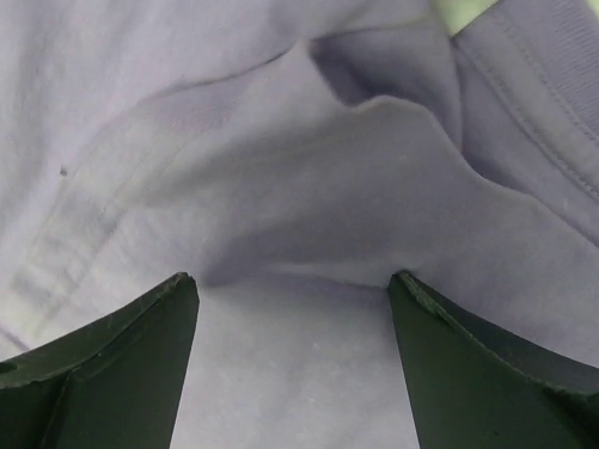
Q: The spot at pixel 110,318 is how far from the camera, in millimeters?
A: About 102 mm from the camera.
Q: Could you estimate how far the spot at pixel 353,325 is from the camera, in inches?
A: Estimated at 6.1 in.
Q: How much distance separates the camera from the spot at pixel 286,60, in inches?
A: About 4.9 in.
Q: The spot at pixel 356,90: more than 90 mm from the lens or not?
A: Yes.
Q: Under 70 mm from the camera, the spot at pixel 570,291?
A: No.
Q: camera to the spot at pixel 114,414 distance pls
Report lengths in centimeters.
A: The spot at pixel 114,414 sits about 8.3 cm away.
